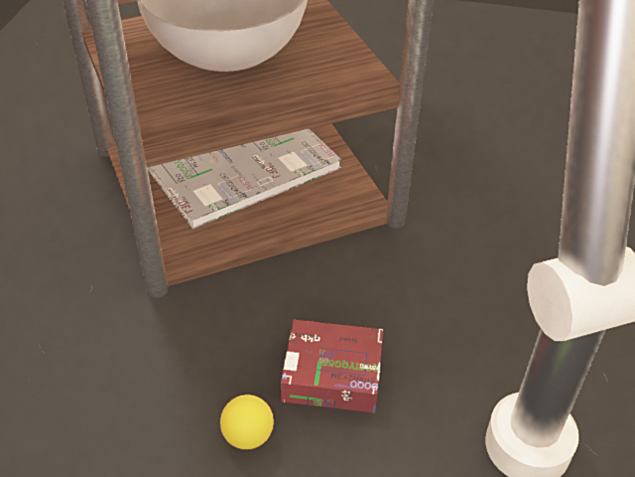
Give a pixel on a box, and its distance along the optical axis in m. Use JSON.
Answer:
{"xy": [332, 366], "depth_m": 0.666}

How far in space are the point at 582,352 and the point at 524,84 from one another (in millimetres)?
584

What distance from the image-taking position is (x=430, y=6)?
0.655 metres

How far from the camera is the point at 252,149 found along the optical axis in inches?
34.87

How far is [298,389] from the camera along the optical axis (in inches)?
25.89

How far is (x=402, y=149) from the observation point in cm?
75.8

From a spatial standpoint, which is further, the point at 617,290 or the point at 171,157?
the point at 171,157

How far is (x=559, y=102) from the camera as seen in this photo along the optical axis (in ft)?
3.281

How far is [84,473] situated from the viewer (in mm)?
624

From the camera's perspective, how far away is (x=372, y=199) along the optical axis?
84.7 centimetres

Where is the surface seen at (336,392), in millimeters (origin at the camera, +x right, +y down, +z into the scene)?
(16, 128, 653)

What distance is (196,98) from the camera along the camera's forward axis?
0.716 metres

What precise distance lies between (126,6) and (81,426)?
717 millimetres

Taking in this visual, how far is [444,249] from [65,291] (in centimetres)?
38.1

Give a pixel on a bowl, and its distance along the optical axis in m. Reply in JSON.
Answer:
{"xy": [222, 42], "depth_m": 0.679}

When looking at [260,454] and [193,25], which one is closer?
[260,454]

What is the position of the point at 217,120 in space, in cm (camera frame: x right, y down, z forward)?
(-8.8, -10.4, 69.3)

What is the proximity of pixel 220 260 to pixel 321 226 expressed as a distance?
0.113m

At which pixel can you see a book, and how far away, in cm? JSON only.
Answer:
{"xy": [242, 175], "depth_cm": 85.3}

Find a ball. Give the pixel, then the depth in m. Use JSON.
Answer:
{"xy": [246, 421], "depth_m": 0.615}

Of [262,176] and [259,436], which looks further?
[262,176]
